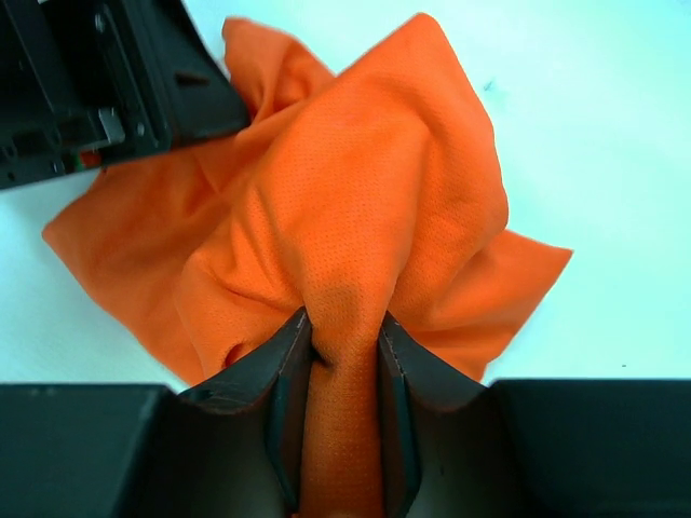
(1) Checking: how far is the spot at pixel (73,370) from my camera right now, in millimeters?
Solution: 203
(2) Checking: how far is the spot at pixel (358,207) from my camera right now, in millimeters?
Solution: 134
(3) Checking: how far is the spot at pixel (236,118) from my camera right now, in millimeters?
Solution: 189
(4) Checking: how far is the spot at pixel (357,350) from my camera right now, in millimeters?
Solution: 123
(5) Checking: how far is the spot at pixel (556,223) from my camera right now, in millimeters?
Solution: 242
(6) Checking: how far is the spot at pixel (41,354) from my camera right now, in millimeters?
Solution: 203
